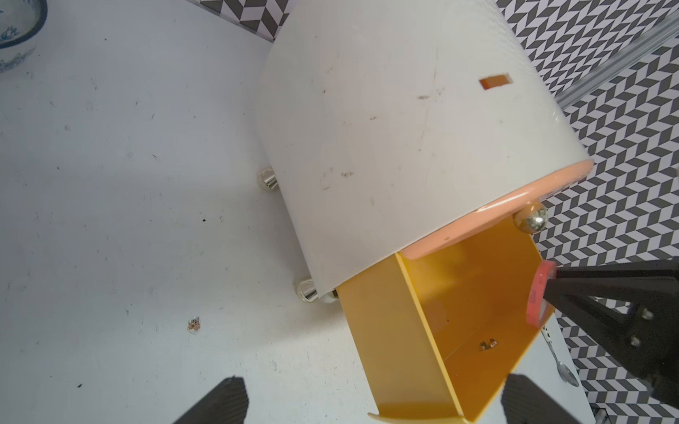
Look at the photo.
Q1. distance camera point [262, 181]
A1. Estimated at 31.8 centimeters.

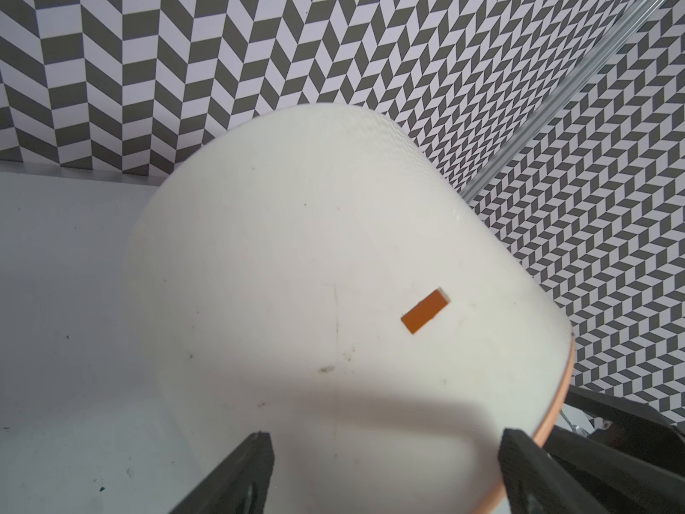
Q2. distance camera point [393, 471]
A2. Estimated at 9.3 centimeters.

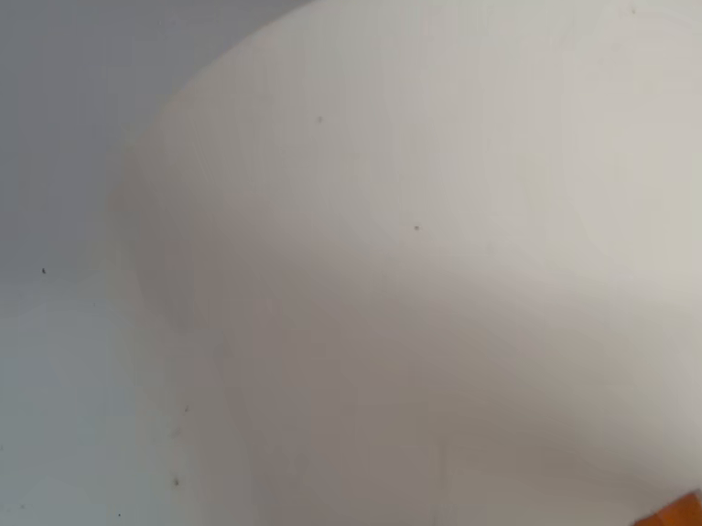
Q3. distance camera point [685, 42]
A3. Estimated at 11.8 centimeters.

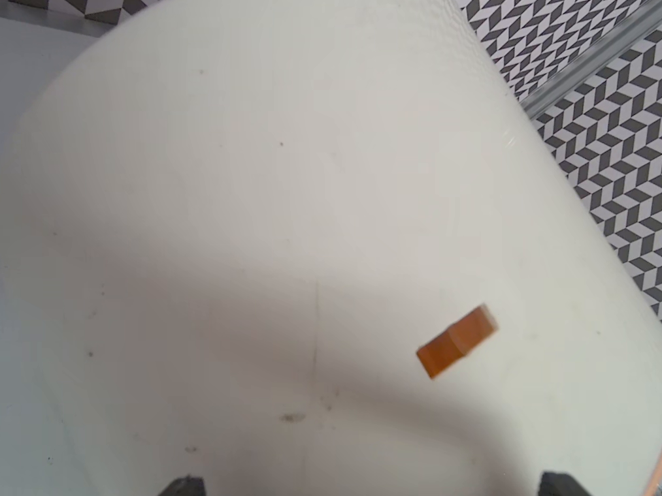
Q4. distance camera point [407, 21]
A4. Estimated at 13.9 centimeters.

